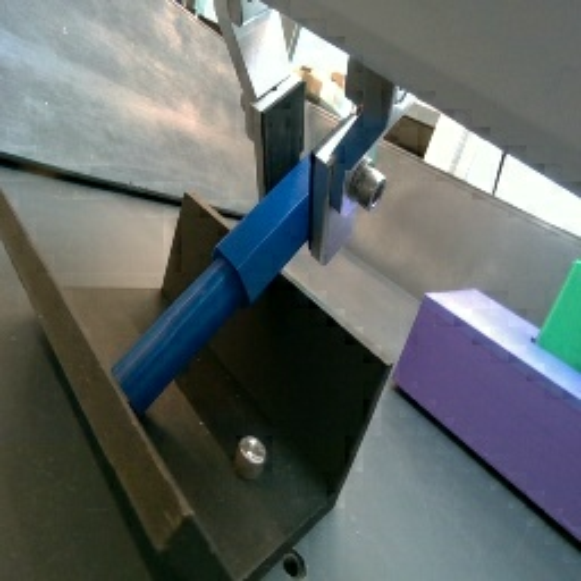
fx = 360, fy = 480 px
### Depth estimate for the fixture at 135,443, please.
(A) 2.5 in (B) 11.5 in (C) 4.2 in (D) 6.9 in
(A)

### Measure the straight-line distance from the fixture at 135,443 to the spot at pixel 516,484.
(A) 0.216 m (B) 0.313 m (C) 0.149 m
(A)

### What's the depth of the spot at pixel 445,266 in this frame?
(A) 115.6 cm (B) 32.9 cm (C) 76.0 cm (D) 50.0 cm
(D)

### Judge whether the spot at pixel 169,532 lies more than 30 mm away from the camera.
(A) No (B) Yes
(B)

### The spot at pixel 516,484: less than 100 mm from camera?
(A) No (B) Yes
(A)

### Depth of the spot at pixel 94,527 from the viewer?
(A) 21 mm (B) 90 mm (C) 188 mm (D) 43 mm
(B)

